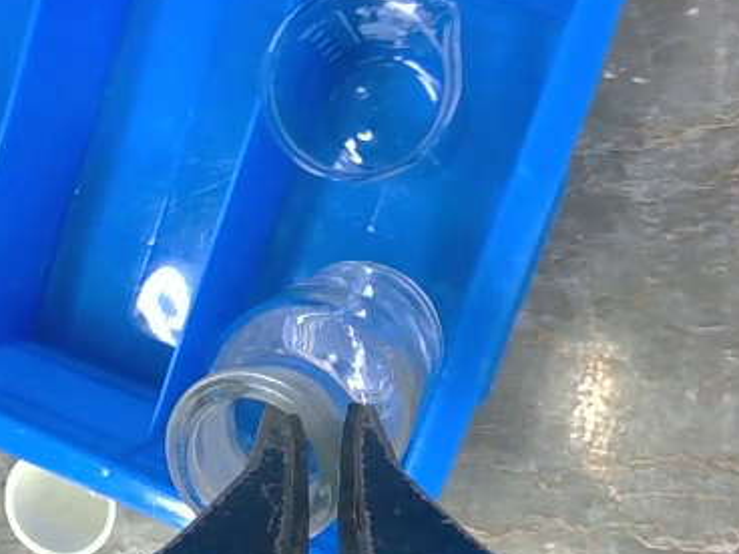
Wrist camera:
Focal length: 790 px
Input: i need the depth for the spot at column 103, row 125
A) 15 centimeters
B) 31 centimeters
Output: B
Input: Which one is less deep in the scene, the spot at column 394, row 229 or the spot at column 366, row 550?
A) the spot at column 366, row 550
B) the spot at column 394, row 229
Output: A
Input: Does the gap between the lens and the spot at column 384, row 520 exceed 5 centimeters?
A) Yes
B) No
Output: A
Input: What distance is there between the spot at column 366, row 550 and the spot at column 394, row 229?
A) 32 centimeters
B) 22 centimeters
Output: B
Input: Quick check: how far is the spot at column 111, row 290 from the spot at column 384, row 520?
A) 15 centimeters
B) 9 centimeters
C) 25 centimeters
Output: C
